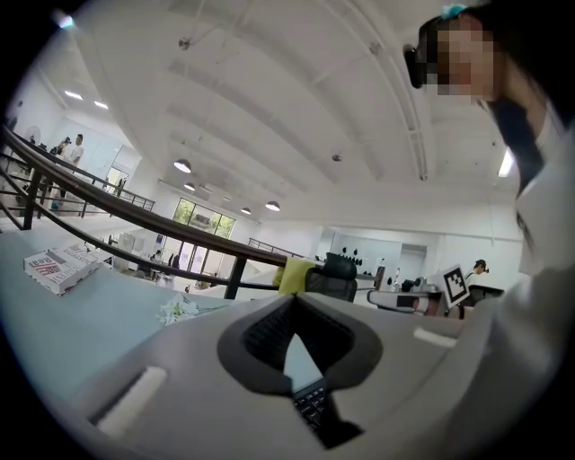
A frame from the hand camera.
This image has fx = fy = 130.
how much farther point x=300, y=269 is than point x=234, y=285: 25.9 centimetres
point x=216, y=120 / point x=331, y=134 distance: 296.0 centimetres
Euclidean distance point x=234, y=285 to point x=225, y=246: 24.1 centimetres
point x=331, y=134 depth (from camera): 257.3 centimetres
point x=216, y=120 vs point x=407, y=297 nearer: Point x=407, y=297
